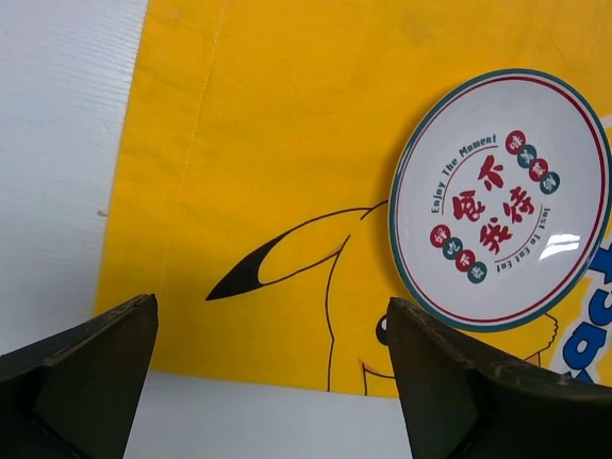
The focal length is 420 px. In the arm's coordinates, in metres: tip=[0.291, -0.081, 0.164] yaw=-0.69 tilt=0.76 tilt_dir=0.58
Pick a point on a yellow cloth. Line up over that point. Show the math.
Yellow cloth: pixel (275, 111)
Where the gripper would land: (220, 250)
Error right in the image: about 0.038 m
Error up in the image: about 0.094 m
Image right, in the arm's axes = (cos(yaw), sin(yaw)) = (cos(-0.69), sin(-0.69)) = (0.771, -0.637)
Image up, in the arm's axes = (-sin(yaw), cos(yaw)) = (0.637, 0.771)
Move = error right * image right + error up * image up = 0.038 * (0.771, -0.637) + 0.094 * (0.637, 0.771) = (0.089, 0.048) m
Target = tip + move = (0.291, -0.081) + (0.089, 0.048) = (0.380, -0.033) m
Distance to move = sqrt(0.089^2 + 0.048^2) = 0.101 m
Already lined up (within 0.02 m)? 0.101 >= 0.02, so no
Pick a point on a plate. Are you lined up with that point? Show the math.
Plate: pixel (501, 192)
Where the gripper would land: (220, 250)
Error right in the image: about 0.223 m
Error up in the image: about 0.040 m
Image right, in the arm's axes = (cos(yaw), sin(yaw)) = (cos(-0.69), sin(-0.69)) = (0.771, -0.637)
Image up, in the arm's axes = (-sin(yaw), cos(yaw)) = (0.637, 0.771)
Move = error right * image right + error up * image up = 0.223 * (0.771, -0.637) + 0.040 * (0.637, 0.771) = (0.197, -0.111) m
Target = tip + move = (0.291, -0.081) + (0.197, -0.111) = (0.488, -0.192) m
Distance to move = sqrt(0.197^2 + (-0.111)^2) = 0.226 m
Lined up (within 0.02 m)? 0.226 >= 0.02, so no
